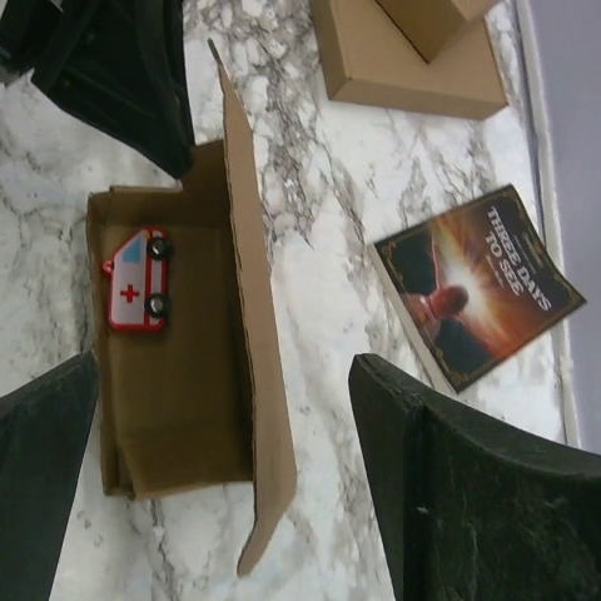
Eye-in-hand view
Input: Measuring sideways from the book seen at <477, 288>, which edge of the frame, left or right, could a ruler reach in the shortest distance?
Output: right
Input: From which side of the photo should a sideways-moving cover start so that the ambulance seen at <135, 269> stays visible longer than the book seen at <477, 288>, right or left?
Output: right
